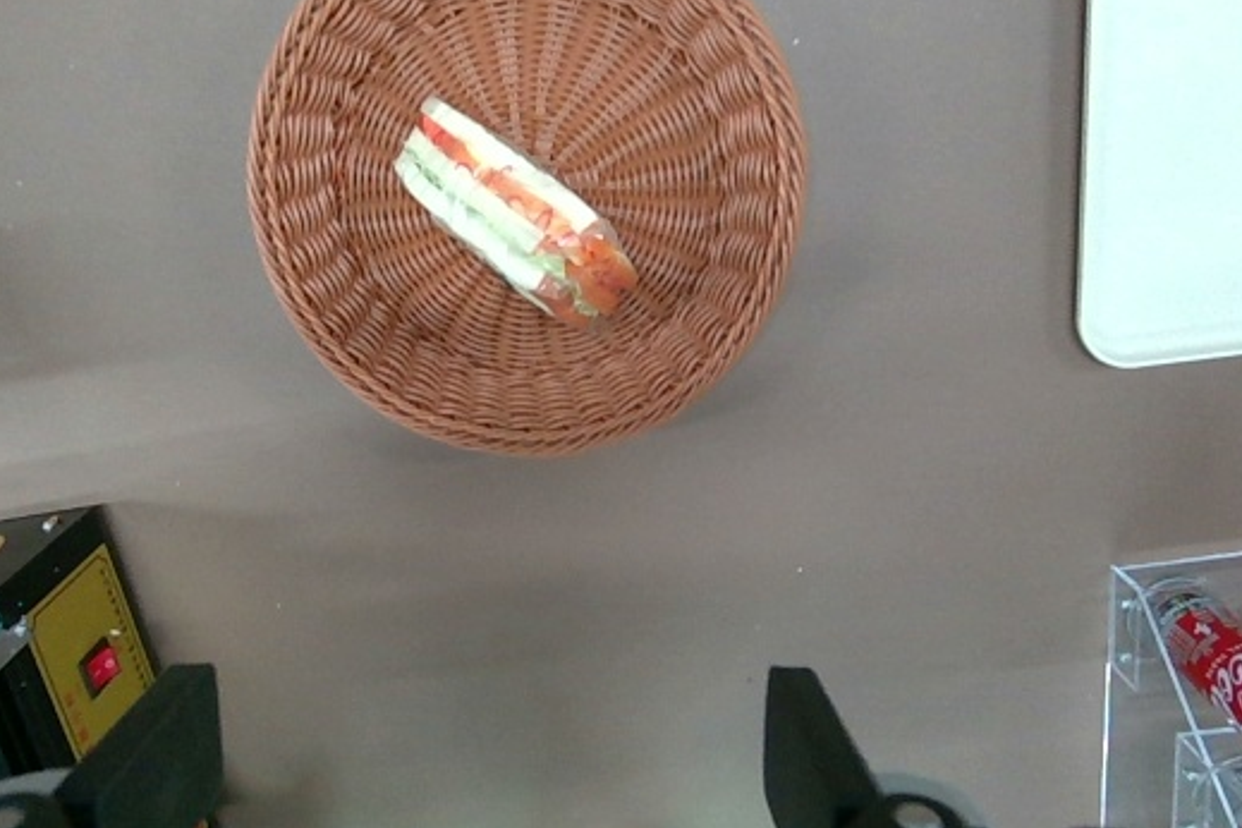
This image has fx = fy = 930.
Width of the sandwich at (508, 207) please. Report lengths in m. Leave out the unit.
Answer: 0.051
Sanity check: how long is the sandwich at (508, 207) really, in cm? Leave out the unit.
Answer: 14.4
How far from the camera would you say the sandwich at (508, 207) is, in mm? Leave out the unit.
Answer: 444
